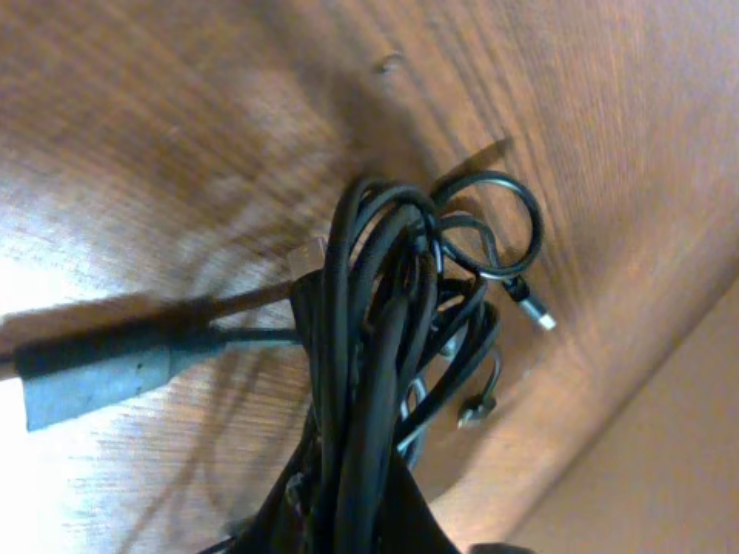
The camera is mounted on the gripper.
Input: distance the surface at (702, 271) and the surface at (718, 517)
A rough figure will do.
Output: ~41 centimetres
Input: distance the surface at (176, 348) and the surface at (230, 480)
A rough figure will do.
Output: ~6 centimetres
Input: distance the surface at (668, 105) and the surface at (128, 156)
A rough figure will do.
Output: ~21 centimetres
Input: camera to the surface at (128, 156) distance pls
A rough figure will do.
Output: ~8 centimetres
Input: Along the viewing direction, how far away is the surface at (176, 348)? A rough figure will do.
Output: ~10 centimetres
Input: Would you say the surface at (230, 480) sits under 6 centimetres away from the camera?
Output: no
